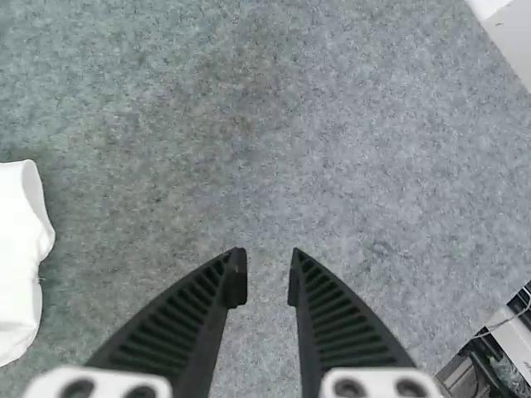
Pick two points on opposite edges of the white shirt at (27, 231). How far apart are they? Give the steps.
Physical size ≈ 11.6 cm
Opposite edges: (27, 159), (27, 347)
Size in pixels = 347 − 159 = 188 px
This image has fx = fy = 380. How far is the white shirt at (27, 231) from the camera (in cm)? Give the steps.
Distance = focal length × physical size ÷ size in pixels = 380 × 11.6 ÷ 188 = 23.4 cm
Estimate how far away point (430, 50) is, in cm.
29.4
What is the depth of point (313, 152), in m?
0.274
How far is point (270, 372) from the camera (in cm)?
26.2
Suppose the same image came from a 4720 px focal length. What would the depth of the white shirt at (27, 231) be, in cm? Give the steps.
Distance = focal length × physical size ÷ size in pixels = 4720 × 11.6 ÷ 188 = 291.2 cm
